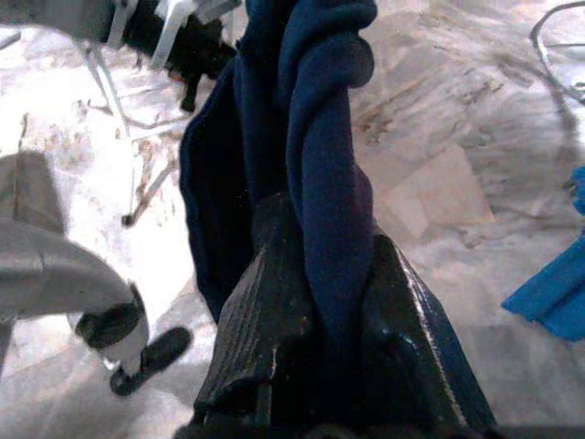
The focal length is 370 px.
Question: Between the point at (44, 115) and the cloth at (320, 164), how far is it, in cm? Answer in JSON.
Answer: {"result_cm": 149.0}

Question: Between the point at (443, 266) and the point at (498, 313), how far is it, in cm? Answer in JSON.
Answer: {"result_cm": 16.0}

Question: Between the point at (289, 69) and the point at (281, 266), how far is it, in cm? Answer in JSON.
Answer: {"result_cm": 3.8}

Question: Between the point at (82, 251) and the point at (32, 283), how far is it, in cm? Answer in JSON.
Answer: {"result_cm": 8.6}

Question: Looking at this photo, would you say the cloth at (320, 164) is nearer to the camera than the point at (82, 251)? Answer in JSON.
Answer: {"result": true}

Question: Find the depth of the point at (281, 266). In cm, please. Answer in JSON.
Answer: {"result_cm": 6.3}

